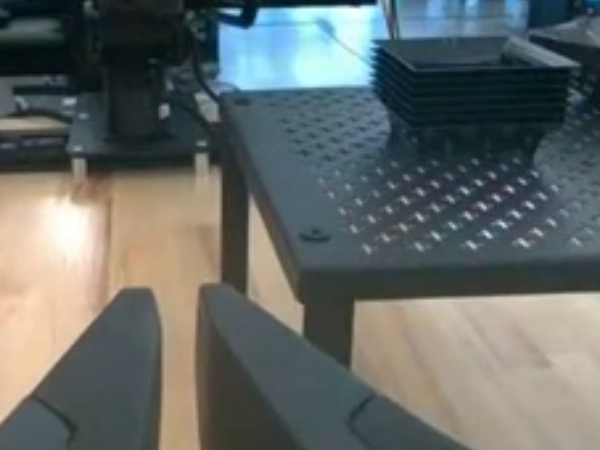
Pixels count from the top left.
depth to point (268, 324): 9.4 centimeters
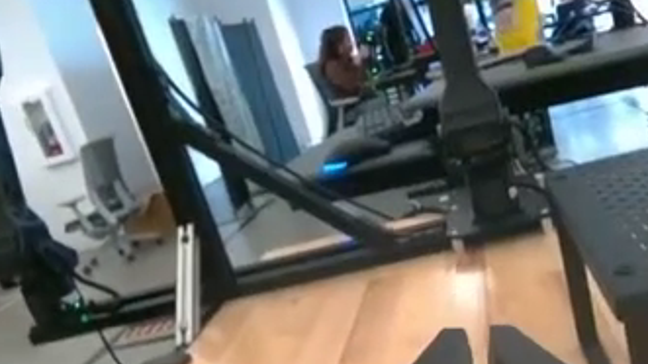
depth to point (110, 159): 467.9 centimeters
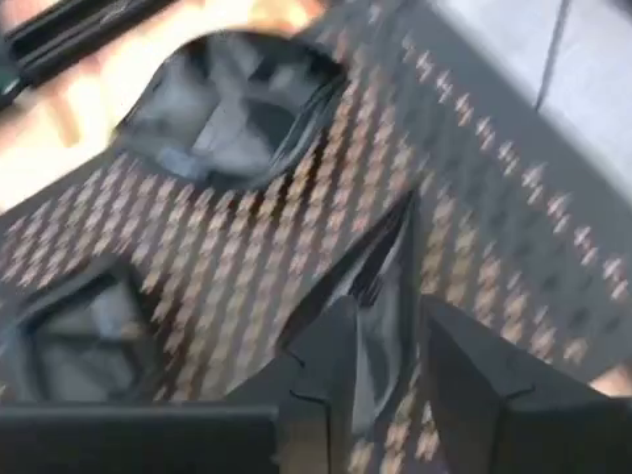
depth to point (203, 378): 18.3 centimeters
